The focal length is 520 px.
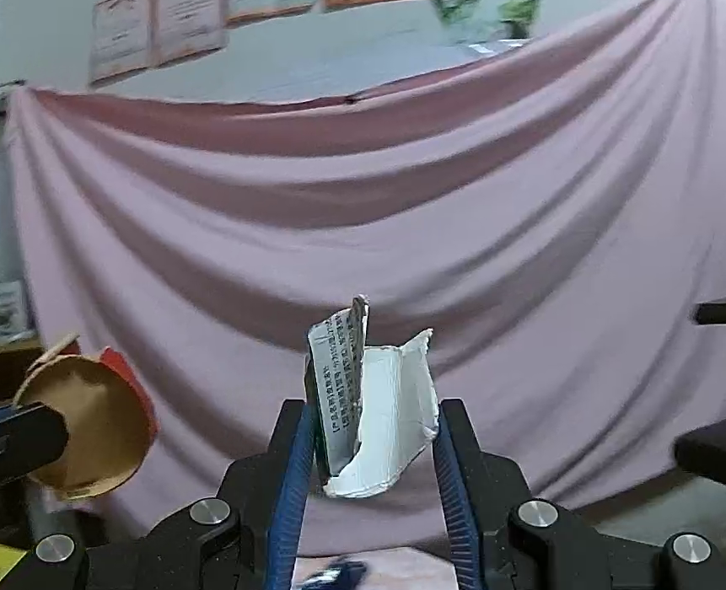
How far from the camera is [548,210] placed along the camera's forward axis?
3.193 feet

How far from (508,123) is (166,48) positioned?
0.850 metres

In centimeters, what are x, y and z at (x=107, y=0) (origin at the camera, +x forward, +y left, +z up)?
(115.5, 72.1, 82.2)

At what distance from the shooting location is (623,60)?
984 mm

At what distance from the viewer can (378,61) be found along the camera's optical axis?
107.5 centimetres

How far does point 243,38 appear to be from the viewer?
43.73 inches

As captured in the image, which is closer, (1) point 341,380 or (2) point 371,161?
(1) point 341,380

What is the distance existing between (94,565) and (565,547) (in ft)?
0.249

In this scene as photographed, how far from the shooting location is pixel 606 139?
0.974 meters

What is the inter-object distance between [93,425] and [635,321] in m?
1.020

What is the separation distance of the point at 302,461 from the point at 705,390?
3.721 ft

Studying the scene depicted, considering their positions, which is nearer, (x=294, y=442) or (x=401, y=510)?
(x=294, y=442)

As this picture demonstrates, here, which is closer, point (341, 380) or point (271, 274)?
point (341, 380)

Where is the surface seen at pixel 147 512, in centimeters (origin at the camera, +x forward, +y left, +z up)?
(98.5, 46.6, -47.3)

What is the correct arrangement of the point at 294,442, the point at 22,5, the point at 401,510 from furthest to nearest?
the point at 22,5
the point at 401,510
the point at 294,442

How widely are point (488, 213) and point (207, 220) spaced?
57.9 cm

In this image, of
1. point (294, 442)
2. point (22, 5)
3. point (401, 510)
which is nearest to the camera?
point (294, 442)

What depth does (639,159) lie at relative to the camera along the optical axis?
0.963 meters

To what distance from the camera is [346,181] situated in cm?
102.7

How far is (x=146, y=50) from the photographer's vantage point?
113.8 cm

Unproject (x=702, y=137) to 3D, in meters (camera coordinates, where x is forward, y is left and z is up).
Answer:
(0.939, -0.761, 0.346)

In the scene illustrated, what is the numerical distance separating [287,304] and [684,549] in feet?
3.155

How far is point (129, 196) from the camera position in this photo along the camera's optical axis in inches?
41.42
